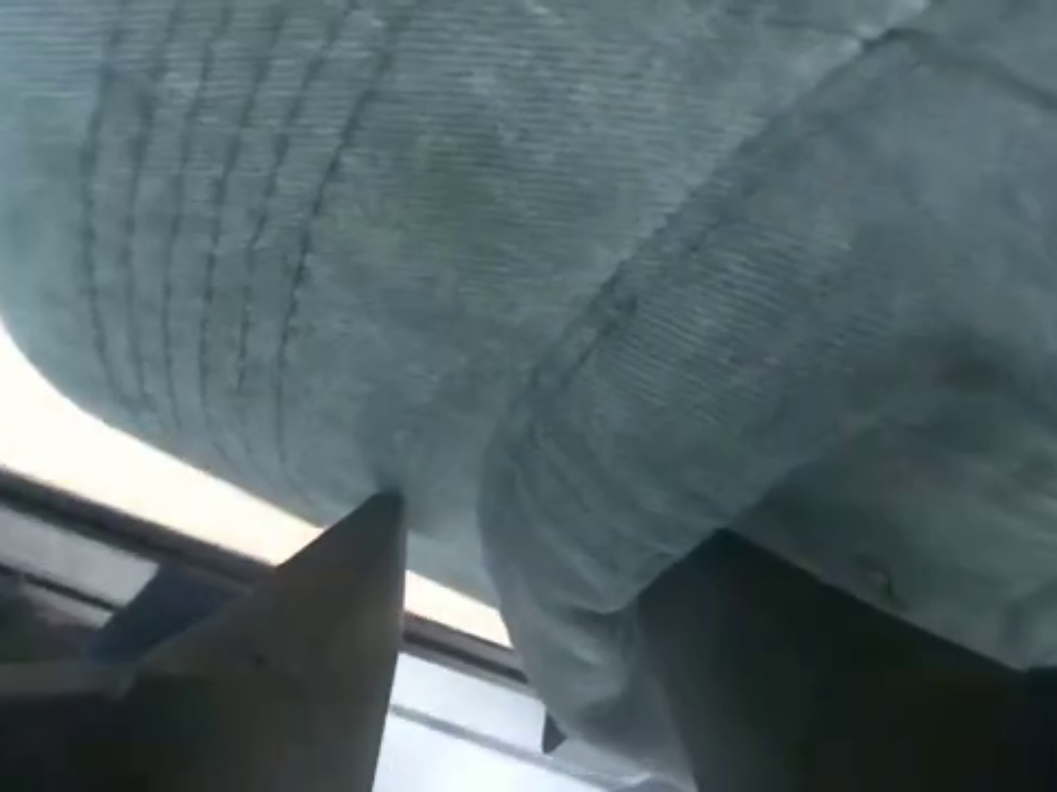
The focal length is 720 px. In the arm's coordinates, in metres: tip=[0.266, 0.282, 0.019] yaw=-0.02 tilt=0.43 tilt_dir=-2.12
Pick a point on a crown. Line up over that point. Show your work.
Crown: pixel (586, 553)
Spot straight below the gripper: (528, 522)
Gap right in the image ≈ 0.009 m
Gap up in the image ≈ 0.008 m, after correcting for the viewing angle (in raw pixels, the point is below the landing spot)
Image right, in the arm's axes = (cos(yaw), sin(yaw)) = (cos(-0.02), sin(-0.02)) = (1.000, -0.020)
Image up, in the arm's axes = (-sin(yaw), cos(yaw)) = (0.020, 1.000)
Move = gap right × image right + gap up × image up = 0.009 × (1.000, -0.020) + 0.008 × (0.020, 1.000) = (0.009, 0.008) m
Target = tip + move = (0.266, 0.282) + (0.009, 0.008) = (0.275, 0.290) m
Distance to move = √(0.009² + 0.008²) = 0.012 m
Already lined up (within 0.02 m)? 0.012 < 0.02, so yes
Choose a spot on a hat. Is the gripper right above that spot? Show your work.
Hat: pixel (487, 289)
Spot straight below the gripper: (528, 522)
Gap right in the image ≈ -0.009 m
Gap up in the image ≈ 0.038 m
Image right, in the arm's axes = (cos(yaw), sin(yaw)) = (cos(-0.02), sin(-0.02)) = (1.000, -0.020)
Image up, in the arm's axes = (-sin(yaw), cos(yaw)) = (0.020, 1.000)
Move = gap right × image right + gap up × image up = -0.009 × (1.000, -0.020) + 0.038 × (0.020, 1.000) = (-0.008, 0.038) m
Target = tip + move = (0.266, 0.282) + (-0.008, 0.038) = (0.258, 0.320) m
Distance to move = √((-0.008)² + 0.038²) = 0.039 m
Lined up (within 0.02 m)? 0.039 ≥ 0.02, so no
